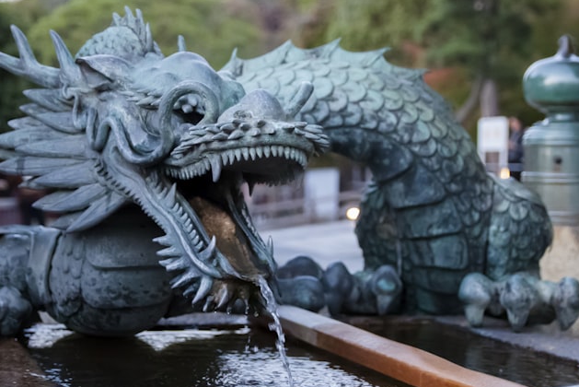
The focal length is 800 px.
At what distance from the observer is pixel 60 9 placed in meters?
29.1

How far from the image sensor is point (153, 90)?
7.73 feet

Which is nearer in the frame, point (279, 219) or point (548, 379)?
point (548, 379)

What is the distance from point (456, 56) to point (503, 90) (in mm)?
2810

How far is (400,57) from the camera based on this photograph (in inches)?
962

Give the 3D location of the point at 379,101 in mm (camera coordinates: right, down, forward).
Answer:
(357, -364, 3181)

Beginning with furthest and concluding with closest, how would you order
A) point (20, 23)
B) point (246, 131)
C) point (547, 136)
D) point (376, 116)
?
point (20, 23)
point (547, 136)
point (376, 116)
point (246, 131)

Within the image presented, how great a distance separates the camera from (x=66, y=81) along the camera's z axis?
2.55 m

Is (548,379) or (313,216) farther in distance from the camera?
(313,216)

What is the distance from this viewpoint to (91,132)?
7.92 feet

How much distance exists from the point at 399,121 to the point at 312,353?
103 cm

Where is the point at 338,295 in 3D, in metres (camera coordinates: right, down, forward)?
(0.20, 0.41, 3.26)

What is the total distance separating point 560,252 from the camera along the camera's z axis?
13.5 feet

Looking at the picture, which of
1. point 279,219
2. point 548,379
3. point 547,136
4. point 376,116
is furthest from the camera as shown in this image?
point 279,219

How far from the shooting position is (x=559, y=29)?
2396 cm

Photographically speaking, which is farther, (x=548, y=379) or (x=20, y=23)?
(x=20, y=23)

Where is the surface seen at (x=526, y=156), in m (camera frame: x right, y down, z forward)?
(1.23, -0.19, 4.20)

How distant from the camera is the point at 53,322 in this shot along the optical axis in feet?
10.5

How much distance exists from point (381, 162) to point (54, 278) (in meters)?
1.38

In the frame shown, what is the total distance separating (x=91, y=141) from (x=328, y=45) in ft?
4.47

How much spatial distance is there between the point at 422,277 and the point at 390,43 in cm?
2053

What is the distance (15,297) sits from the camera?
2.62 meters

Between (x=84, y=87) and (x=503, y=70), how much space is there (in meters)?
20.2
